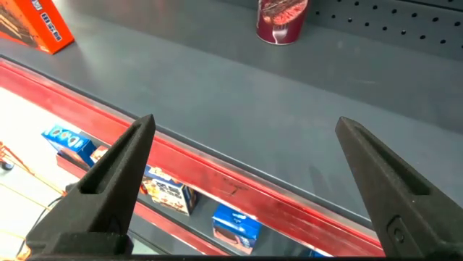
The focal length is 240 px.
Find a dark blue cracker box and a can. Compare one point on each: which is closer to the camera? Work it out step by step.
Dark blue cracker box: at (235, 228), depth ≈ 45.4 cm
Can: at (280, 13), depth ≈ 33.5 cm
Depths: 33.5 < 45.4
Closer: can
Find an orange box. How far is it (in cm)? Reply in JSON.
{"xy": [32, 25], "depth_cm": 29.2}
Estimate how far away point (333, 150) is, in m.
0.257
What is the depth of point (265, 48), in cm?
35.7
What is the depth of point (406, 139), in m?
0.270
